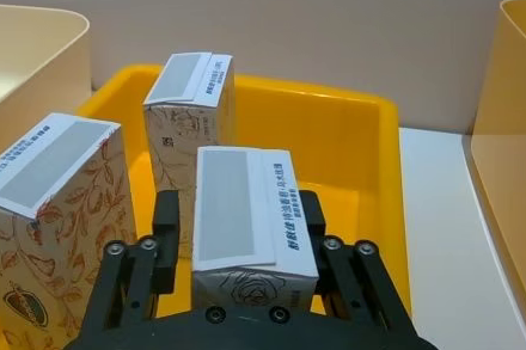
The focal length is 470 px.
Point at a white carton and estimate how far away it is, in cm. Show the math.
Location: (252, 252)
Endpoints: (195, 227), (306, 228)
Apparent span = √((306 - 195)² + (228 - 227)²) = 111 px
Real span ≈ 3.4 cm
Distance from the camera = focal length × real span / apparent span = 470 × 3.4 / 111 = 14.4 cm
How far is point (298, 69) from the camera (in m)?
0.40
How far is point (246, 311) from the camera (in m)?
0.12
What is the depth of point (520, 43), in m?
0.26
